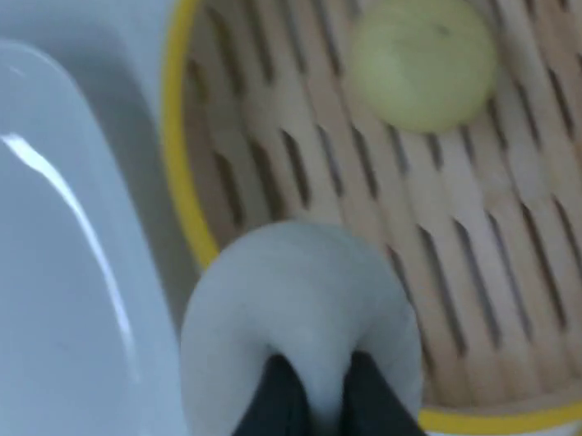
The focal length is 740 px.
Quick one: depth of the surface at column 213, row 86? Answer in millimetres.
298 millimetres
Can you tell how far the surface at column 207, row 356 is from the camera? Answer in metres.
0.133 metres
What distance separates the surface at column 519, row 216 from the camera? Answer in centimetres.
30.4 centimetres
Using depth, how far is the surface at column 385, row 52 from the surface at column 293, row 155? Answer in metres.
0.054 metres
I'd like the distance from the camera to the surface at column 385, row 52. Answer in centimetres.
29.1 centimetres
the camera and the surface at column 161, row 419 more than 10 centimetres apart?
yes
